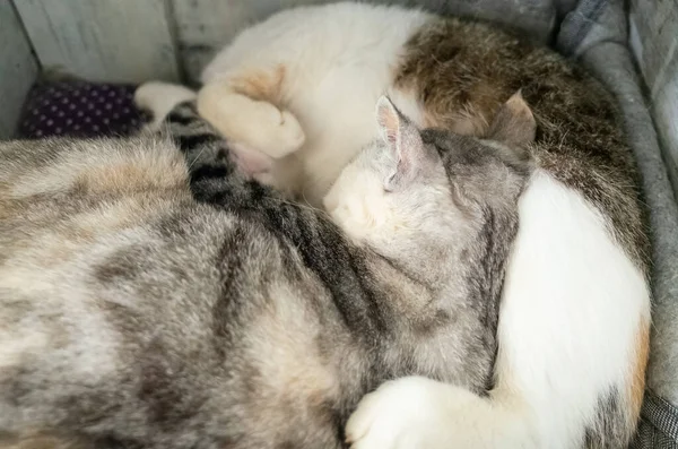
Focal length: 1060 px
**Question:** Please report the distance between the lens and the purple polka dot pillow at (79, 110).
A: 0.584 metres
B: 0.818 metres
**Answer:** B

